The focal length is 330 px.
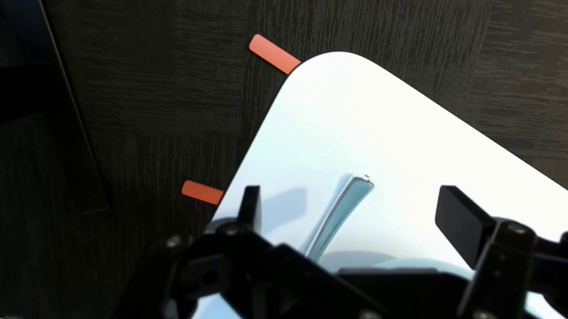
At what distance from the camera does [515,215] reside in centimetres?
25.7

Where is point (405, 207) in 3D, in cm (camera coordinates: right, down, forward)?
(8.6, 3.4, 23.5)

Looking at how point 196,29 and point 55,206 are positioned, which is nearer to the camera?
point 196,29

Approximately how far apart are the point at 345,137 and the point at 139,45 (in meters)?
0.719

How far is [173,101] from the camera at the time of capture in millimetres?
814

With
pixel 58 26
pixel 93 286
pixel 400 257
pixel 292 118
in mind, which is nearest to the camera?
pixel 292 118

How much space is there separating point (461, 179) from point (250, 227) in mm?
182

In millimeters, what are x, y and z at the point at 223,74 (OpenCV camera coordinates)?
(-157, -214, 811)

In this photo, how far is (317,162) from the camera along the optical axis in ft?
0.701

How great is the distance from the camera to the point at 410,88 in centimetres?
21.3

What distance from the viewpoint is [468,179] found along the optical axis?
0.785 ft

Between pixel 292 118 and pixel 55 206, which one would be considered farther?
pixel 55 206

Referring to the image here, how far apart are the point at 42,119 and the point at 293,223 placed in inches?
32.14

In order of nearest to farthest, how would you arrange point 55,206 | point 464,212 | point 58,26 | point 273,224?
1. point 464,212
2. point 273,224
3. point 58,26
4. point 55,206

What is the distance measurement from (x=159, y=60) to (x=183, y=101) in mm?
109

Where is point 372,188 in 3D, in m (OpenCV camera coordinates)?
(0.059, 0.020, 0.225)

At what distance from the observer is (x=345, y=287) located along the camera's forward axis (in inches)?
3.08

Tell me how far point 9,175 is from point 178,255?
0.961m

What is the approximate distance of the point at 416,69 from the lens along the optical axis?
2.863ft

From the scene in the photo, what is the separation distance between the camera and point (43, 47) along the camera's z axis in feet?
2.223

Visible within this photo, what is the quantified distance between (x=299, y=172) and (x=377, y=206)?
6.3 cm

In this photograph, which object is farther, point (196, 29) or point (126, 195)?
point (126, 195)

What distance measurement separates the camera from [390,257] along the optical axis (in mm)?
246
